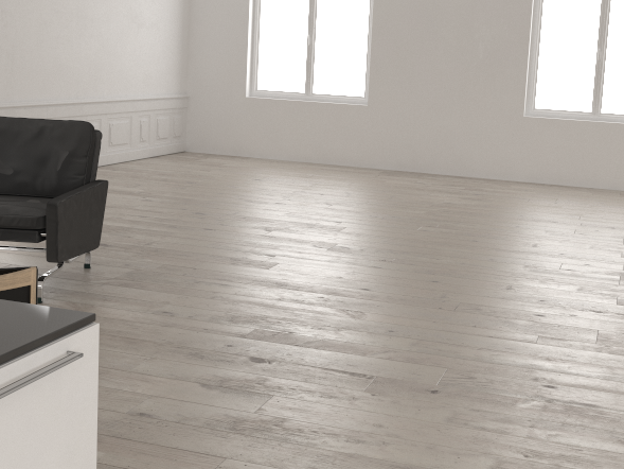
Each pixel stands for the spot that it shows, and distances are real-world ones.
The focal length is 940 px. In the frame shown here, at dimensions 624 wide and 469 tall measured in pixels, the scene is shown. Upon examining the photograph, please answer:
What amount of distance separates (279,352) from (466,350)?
968 millimetres

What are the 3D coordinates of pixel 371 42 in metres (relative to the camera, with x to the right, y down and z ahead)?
(0.78, -2.51, 12.13)

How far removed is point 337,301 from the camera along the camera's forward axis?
565 cm

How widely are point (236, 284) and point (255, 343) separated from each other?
3.90 feet

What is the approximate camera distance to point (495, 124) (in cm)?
1176

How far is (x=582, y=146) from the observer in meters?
11.5

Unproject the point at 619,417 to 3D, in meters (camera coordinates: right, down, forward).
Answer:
(1.31, 0.78, 4.00)

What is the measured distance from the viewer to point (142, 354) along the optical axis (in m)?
4.55

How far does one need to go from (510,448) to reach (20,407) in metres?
2.30

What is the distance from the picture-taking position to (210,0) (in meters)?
12.8

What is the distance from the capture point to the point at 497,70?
38.2 feet

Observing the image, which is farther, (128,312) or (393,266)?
(393,266)

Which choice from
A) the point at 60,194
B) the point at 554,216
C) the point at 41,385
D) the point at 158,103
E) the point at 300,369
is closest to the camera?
the point at 41,385

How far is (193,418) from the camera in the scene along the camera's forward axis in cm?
381

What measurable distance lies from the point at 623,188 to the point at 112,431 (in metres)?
9.07

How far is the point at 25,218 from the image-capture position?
5210 mm

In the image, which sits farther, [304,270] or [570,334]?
[304,270]

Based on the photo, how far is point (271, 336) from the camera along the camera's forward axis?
16.1ft

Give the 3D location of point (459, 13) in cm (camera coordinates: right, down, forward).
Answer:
(187, -280, 1168)

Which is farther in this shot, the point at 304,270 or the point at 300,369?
the point at 304,270

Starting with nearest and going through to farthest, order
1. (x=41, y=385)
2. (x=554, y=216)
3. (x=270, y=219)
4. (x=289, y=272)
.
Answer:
(x=41, y=385) → (x=289, y=272) → (x=270, y=219) → (x=554, y=216)

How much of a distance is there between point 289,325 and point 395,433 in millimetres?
1493

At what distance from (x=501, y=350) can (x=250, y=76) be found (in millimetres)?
8723
